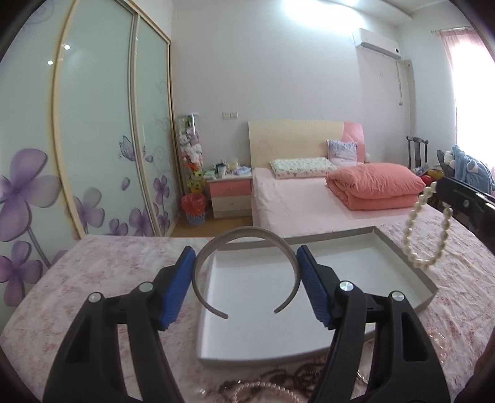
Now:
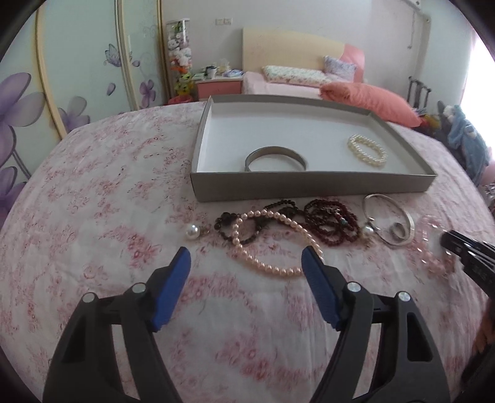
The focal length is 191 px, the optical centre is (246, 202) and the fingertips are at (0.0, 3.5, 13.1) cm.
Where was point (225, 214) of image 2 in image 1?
[226, 382]
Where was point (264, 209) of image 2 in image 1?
[258, 380]
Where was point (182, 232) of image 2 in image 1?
[191, 391]
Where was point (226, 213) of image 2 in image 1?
[227, 381]
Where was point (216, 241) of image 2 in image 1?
[219, 400]
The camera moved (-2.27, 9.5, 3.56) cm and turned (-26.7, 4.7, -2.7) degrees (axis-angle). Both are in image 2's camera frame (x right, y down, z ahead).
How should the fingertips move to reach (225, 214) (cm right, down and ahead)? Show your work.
Same point in image 1: (226, 382)
Lens distortion: too large to triangulate
Estimated depth ≈ 15.4 cm
Right of the camera = (x - centre x) · depth / focal length = (225 - 246) · 15.4 / 191 = -1.7 cm
Down from the camera = (y - centre y) · depth / focal length = (214 - 202) · 15.4 / 191 = 1.0 cm
From the fingertips = (right, down, depth) - fingertips = (-1.7, 1.0, 15.4) - (0.0, 3.5, 13.1) = (-1.7, -2.5, 2.3) cm
Between the fingers? no
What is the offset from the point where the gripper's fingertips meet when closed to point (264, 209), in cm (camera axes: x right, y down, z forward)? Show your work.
Same point in image 1: (258, 380)
Lens distortion: too large to triangulate
Estimated depth ≈ 16.0 cm
Right of the camera = (x - centre x) · depth / focal length = (264 - 246) · 16.0 / 191 = 1.5 cm
Down from the camera = (y - centre y) · depth / focal length = (209 - 202) · 16.0 / 191 = 0.6 cm
From the fingertips = (right, down, depth) - fingertips = (1.5, 0.6, 16.0) - (0.0, 3.5, 13.1) = (1.5, -2.9, 2.9) cm
Between the fingers? no
